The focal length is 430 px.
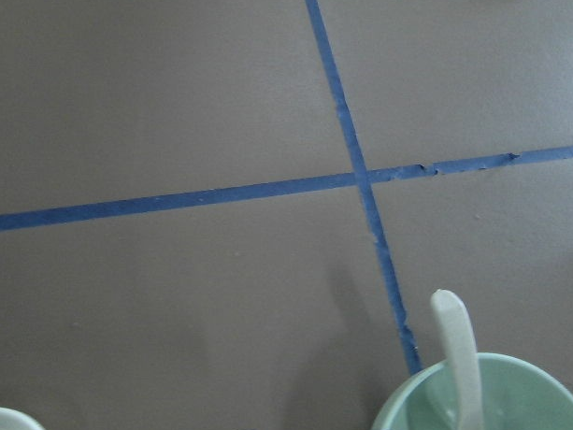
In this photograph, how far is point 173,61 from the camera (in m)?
0.308

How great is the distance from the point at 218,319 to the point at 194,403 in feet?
0.159

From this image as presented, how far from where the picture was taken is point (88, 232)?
10.33 inches

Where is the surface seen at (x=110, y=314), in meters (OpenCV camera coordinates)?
(-0.102, 0.058, 0.251)

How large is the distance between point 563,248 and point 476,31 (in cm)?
19.2

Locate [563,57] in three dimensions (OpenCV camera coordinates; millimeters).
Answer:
(242, -138, 382)

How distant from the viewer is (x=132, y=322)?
9.93 inches

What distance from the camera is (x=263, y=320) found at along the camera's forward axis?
0.267 m

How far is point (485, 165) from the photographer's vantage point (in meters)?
0.332

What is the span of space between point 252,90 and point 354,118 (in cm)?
7.7

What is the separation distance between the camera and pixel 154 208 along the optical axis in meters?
0.274

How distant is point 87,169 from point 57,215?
3.4 cm

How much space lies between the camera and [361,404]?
0.263 metres

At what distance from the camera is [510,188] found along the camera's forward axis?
0.330 m

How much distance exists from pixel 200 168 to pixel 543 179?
10.30 inches

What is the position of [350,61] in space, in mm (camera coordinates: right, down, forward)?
(49, -118, 336)

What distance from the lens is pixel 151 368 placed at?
0.247 m

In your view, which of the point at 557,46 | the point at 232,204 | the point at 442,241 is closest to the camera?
the point at 232,204

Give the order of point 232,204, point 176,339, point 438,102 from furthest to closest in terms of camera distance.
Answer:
point 438,102, point 232,204, point 176,339

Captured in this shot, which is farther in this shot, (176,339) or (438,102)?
(438,102)

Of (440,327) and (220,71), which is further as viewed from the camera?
(220,71)

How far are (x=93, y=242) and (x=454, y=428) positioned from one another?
0.242m
